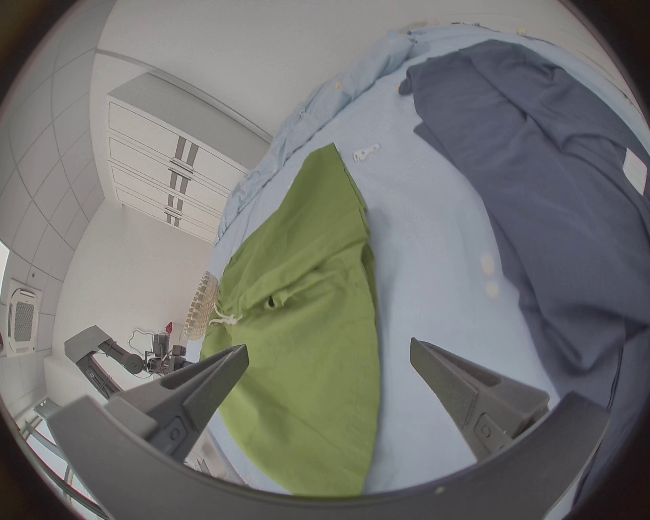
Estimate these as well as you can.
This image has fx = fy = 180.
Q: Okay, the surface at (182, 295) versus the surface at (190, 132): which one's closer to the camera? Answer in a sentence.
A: I'd say the surface at (190, 132).
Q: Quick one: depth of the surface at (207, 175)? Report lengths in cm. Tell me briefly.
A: 126 cm.
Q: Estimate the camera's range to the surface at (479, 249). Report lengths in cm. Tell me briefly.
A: Looks like 10 cm.
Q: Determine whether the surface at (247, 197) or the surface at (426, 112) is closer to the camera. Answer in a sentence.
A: The nearer one is the surface at (426, 112).
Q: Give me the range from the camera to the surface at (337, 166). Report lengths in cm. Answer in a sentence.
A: It's 29 cm away.
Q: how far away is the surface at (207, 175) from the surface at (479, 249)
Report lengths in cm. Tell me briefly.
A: About 178 cm.
